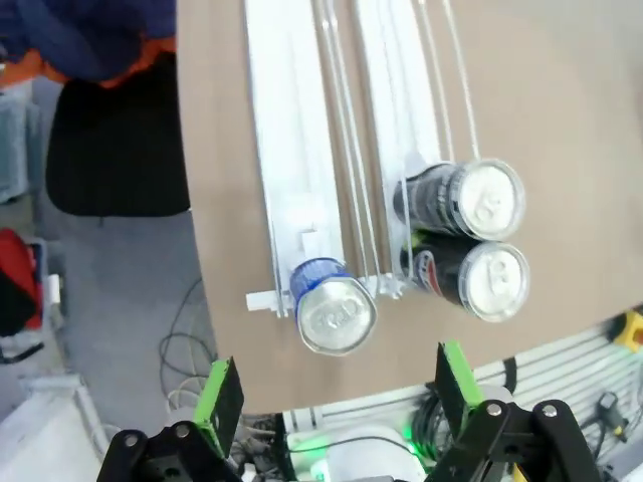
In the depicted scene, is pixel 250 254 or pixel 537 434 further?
pixel 250 254

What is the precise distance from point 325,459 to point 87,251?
1.141 m

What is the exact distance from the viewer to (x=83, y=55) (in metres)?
0.592

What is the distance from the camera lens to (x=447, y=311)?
1.290ft

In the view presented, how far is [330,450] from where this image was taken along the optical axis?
514 millimetres

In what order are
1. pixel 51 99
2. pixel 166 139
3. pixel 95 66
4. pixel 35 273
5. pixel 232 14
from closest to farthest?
pixel 232 14, pixel 95 66, pixel 166 139, pixel 35 273, pixel 51 99

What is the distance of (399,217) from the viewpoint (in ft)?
1.160

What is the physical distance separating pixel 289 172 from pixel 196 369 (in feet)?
3.718

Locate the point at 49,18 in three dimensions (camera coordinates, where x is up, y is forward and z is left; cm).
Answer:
(45.3, 46.9, 54.1)

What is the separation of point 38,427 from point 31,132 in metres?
1.118

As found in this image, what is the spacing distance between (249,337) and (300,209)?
0.144 m

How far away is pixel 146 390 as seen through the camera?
48.59 inches

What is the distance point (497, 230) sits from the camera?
230 mm

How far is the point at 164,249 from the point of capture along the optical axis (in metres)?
1.205

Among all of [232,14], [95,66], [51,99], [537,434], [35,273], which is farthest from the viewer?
[51,99]

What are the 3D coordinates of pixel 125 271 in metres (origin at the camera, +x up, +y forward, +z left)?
(-0.091, 1.193, 0.716)

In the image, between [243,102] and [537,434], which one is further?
[243,102]

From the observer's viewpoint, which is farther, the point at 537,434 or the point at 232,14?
the point at 232,14

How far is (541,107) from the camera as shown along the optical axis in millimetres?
380

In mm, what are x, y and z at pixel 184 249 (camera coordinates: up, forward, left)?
(-10, 1215, 482)

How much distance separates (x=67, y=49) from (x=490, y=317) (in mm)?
864

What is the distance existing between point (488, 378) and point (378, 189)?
16.52 inches

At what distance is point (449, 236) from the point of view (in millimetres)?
283
